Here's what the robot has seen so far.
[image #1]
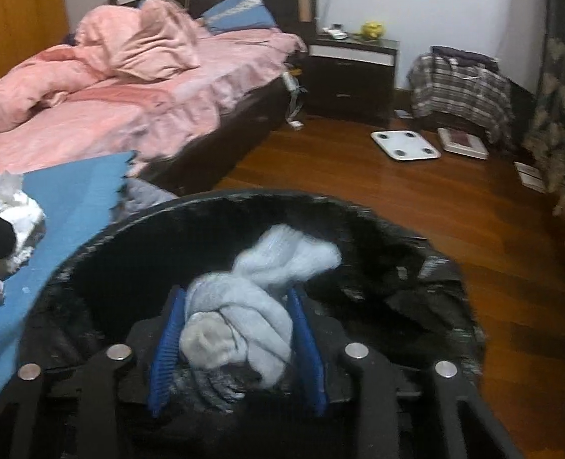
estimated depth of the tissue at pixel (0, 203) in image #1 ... 99 mm
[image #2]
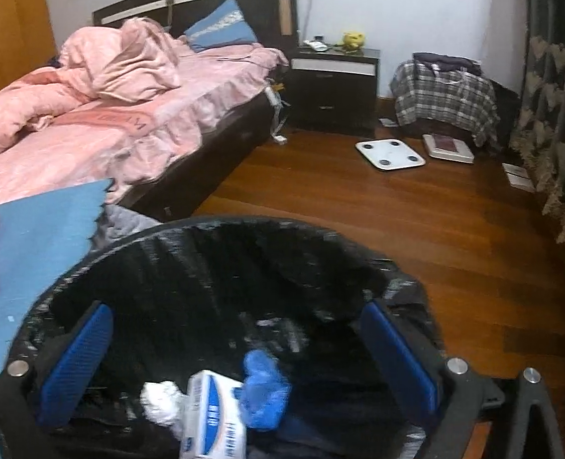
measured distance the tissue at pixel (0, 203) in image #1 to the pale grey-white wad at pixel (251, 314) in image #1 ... 126 mm
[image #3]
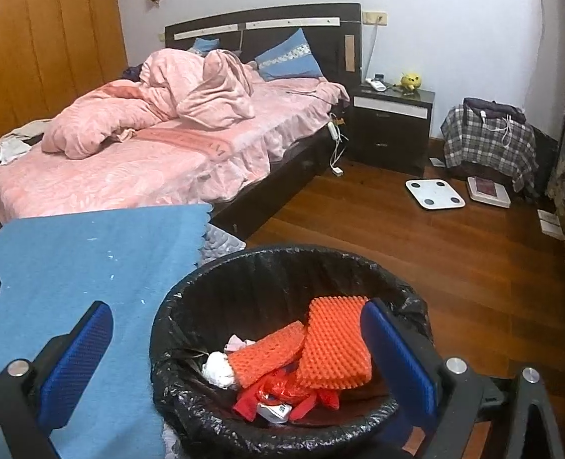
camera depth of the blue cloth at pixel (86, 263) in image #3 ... 473 mm
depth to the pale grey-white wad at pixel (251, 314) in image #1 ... 102 mm
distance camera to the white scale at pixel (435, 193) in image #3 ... 1580 mm
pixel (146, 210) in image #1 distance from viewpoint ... 295 mm
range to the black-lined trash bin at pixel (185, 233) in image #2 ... 321 mm
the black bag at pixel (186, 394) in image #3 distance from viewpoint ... 257 mm
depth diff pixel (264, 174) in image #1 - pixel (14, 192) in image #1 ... 1186 mm
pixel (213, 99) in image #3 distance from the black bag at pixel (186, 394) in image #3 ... 1149 mm
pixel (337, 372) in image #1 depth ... 78 mm
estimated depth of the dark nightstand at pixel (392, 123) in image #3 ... 1660 mm
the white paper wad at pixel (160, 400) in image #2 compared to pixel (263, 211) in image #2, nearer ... the white paper wad at pixel (160, 400) in image #2
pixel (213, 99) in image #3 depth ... 1157 mm
